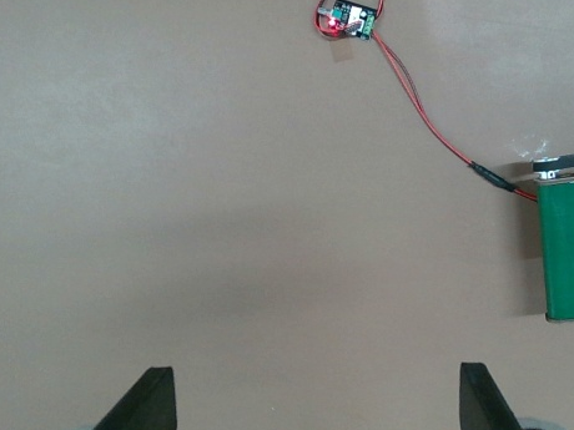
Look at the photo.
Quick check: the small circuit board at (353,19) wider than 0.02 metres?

Yes

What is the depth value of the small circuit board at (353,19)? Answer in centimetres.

54.3 centimetres

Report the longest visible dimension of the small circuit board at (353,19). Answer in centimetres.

5.5 centimetres

